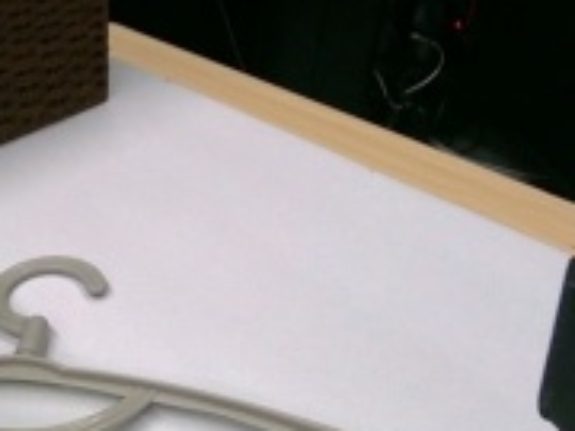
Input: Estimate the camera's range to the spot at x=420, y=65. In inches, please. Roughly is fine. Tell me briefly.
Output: Somewhere near 72 inches.
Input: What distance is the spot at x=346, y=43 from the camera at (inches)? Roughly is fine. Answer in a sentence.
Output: The depth is 63 inches.
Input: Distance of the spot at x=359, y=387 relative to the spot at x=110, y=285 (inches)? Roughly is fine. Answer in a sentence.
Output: It's about 5 inches.
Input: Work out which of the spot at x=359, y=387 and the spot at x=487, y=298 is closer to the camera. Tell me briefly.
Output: the spot at x=359, y=387
